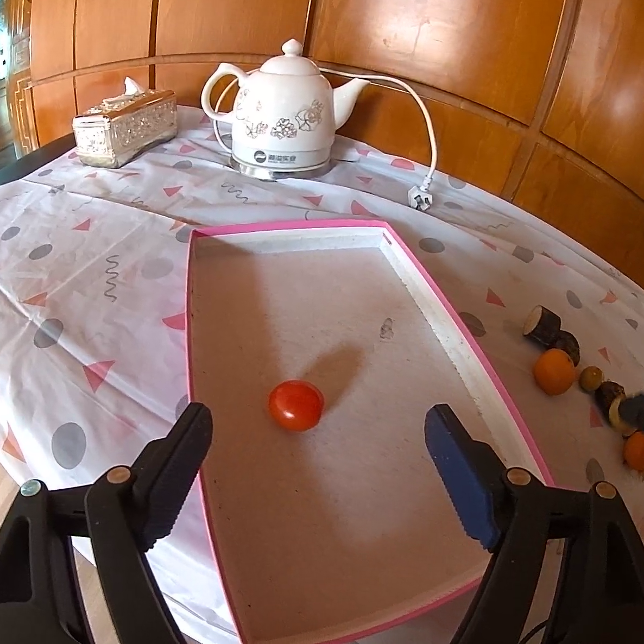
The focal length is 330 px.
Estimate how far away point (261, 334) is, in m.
0.229
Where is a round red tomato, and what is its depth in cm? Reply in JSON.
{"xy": [294, 402], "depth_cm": 17.3}
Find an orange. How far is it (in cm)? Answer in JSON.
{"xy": [554, 370], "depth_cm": 22.3}
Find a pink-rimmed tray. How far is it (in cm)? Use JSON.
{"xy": [336, 535], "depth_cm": 14.5}
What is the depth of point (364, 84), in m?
0.369
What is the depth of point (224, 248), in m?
0.279
